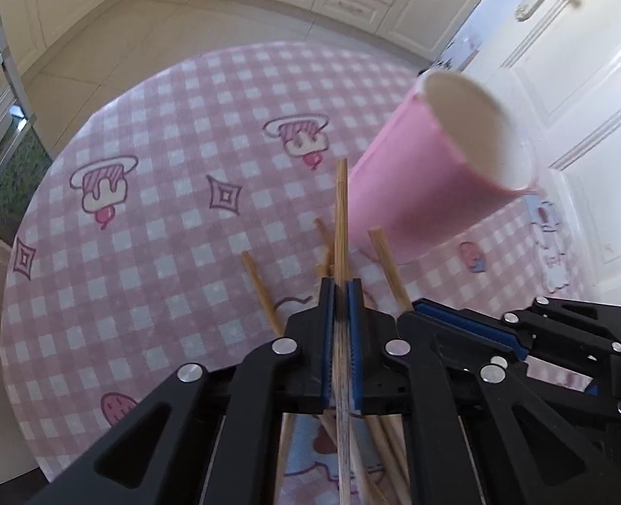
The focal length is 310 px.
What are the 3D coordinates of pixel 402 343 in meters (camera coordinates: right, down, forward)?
(0.025, 0.026, 0.081)

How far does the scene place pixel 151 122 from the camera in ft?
0.620

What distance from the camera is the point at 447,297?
0.209 metres

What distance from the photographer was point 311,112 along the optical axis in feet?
0.758

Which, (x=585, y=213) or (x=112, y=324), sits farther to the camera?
(x=585, y=213)

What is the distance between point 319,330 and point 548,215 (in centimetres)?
34.6

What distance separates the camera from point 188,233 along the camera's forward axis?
0.175 metres

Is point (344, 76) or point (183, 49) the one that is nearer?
point (344, 76)

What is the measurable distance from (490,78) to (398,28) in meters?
1.103

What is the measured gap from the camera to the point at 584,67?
30.5cm

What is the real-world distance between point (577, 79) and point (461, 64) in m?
0.660

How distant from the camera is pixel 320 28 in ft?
4.509

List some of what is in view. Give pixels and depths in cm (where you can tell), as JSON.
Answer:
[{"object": "pink checked cloth", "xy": [151, 213], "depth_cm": 17.1}, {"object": "white door", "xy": [587, 30]}, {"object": "wooden chopstick", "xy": [340, 208]}, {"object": "pink cup", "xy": [429, 174], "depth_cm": 12.2}]

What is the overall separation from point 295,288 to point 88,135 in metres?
0.190

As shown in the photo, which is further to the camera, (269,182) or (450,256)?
(450,256)

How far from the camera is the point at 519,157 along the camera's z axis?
13.2 cm

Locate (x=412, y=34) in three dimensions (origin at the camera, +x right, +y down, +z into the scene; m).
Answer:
(0.555, -1.215, 1.333)

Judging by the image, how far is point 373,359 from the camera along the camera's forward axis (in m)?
0.080
